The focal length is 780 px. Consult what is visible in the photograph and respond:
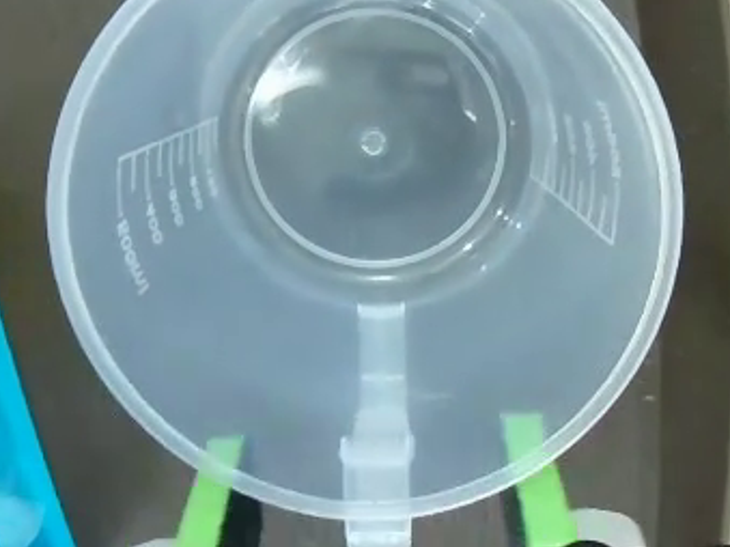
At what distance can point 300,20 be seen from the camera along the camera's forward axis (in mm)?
205

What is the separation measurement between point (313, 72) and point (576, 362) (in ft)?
0.39

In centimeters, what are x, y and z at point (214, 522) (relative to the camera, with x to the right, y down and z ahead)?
(-2.3, 3.9, 11.7)

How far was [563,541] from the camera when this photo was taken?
0.11m

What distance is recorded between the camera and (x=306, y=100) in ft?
0.70

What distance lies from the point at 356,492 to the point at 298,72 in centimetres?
12.9

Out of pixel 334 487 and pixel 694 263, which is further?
pixel 694 263

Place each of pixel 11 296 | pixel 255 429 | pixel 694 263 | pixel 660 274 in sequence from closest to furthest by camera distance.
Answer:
pixel 660 274 < pixel 255 429 < pixel 694 263 < pixel 11 296

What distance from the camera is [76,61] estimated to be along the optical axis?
8.55 inches

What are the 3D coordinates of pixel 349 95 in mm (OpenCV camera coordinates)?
(-4, -49, 215)

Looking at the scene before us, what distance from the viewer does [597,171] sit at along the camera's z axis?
14.3 cm

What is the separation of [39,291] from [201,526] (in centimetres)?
15.1

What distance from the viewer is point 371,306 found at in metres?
0.21

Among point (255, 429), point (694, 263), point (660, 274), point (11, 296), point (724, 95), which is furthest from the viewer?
point (11, 296)

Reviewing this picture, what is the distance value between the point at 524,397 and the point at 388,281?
0.306ft

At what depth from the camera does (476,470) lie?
0.399ft

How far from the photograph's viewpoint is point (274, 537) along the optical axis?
0.867 ft

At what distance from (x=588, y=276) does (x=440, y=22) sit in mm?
94

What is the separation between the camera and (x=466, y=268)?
0.21 metres

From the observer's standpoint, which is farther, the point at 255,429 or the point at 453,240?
the point at 453,240

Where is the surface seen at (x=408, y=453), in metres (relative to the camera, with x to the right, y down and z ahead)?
(0.008, 0.031, 0.134)

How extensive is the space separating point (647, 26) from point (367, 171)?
91 millimetres

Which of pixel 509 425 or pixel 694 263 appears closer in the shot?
pixel 509 425
